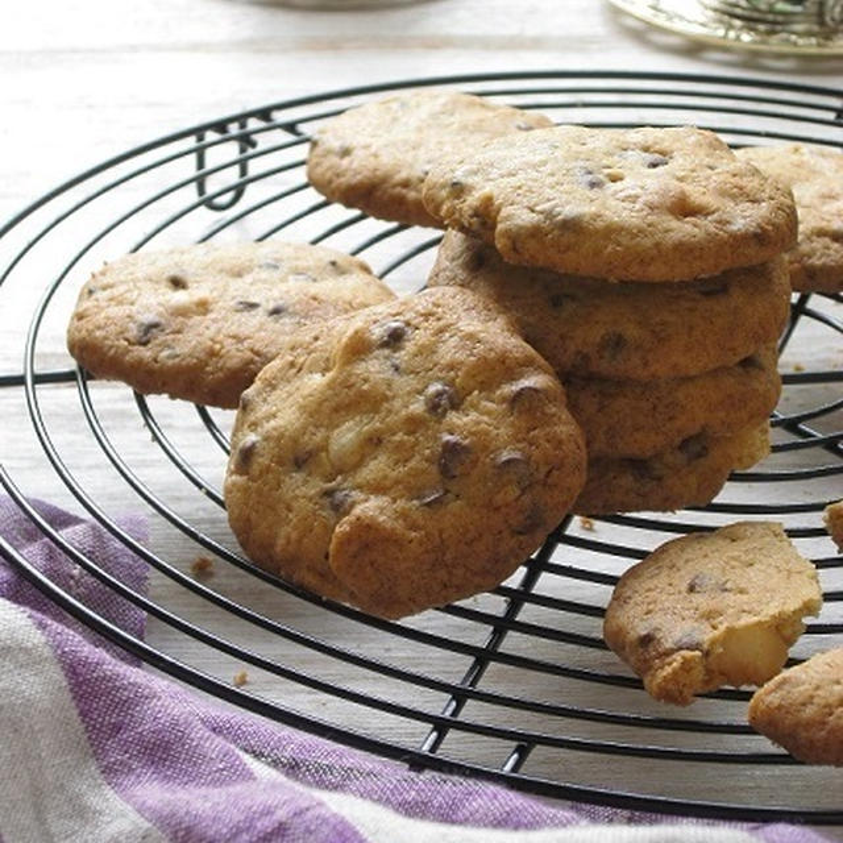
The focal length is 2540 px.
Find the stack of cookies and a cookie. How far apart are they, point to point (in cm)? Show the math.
Stack of cookies: pixel (631, 293), depth ≈ 51.2 cm
Cookie: pixel (615, 203), depth ≈ 50.4 cm
Difference in the image plane ≈ 1.8 cm
Depth difference = 51.2 − 50.4 = 0.8 cm
Total distance = √(difference in the image plane² + depth difference²) = √(1.8² + 0.8²) = 2.0 cm
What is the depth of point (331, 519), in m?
0.489
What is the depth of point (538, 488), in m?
0.486
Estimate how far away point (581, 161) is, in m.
0.526
